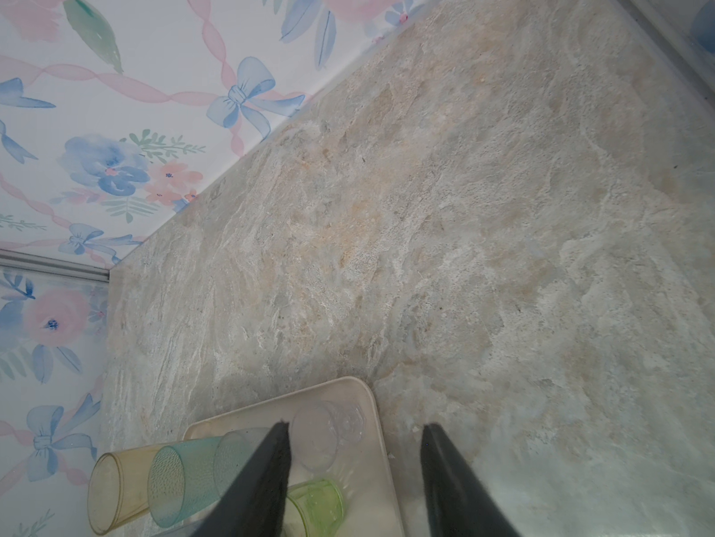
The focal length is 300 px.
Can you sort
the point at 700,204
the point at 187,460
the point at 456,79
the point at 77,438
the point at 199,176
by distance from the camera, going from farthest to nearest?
1. the point at 77,438
2. the point at 199,176
3. the point at 456,79
4. the point at 187,460
5. the point at 700,204

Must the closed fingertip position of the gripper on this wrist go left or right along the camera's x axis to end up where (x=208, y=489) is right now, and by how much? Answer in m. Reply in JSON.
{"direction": "left", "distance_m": 0.182}

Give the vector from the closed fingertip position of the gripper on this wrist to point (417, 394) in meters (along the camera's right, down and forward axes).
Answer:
(0.068, 0.084, 0.252)

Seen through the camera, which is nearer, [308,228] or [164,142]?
[308,228]

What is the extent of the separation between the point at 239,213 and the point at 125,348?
44.3cm

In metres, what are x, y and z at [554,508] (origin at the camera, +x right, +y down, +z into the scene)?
(0.176, 0.199, 0.266)

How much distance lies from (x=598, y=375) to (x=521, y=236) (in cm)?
13.9

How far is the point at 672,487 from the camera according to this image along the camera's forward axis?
0.232m

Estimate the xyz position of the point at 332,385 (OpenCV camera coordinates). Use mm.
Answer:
(-34, 147, 404)

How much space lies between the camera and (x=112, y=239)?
761 mm

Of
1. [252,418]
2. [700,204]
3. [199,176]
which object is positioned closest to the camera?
[700,204]

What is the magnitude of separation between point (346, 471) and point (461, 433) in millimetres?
153

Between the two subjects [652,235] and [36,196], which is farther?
[36,196]

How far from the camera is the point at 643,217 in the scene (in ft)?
0.894

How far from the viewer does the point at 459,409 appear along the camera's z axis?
1.055 ft

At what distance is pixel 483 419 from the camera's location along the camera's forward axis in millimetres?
308

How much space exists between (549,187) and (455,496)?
1.104 ft

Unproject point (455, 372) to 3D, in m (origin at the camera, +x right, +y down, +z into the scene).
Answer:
(0.108, 0.107, 0.330)

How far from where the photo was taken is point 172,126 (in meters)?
0.553

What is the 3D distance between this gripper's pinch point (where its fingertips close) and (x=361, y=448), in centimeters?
31.1

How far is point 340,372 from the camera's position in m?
0.406

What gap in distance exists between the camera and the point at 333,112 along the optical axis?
0.514m

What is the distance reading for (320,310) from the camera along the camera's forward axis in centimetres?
44.5

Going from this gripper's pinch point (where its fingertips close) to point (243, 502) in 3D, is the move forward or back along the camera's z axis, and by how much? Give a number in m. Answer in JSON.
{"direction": "back", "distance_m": 0.031}

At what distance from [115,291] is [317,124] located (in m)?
0.712

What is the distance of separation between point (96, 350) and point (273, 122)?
2.456 feet

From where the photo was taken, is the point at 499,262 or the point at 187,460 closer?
the point at 499,262
